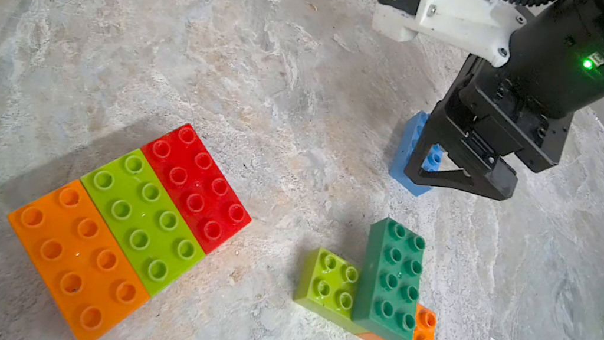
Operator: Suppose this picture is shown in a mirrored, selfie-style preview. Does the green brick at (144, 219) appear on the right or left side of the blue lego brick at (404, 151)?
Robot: right
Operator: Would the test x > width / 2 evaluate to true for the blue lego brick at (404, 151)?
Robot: yes
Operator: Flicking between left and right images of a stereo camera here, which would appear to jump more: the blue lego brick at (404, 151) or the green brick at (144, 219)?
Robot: the green brick
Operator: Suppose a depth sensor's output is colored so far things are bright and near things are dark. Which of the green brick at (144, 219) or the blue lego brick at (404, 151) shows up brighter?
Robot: the blue lego brick
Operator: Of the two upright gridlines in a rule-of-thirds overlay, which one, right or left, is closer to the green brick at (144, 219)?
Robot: left
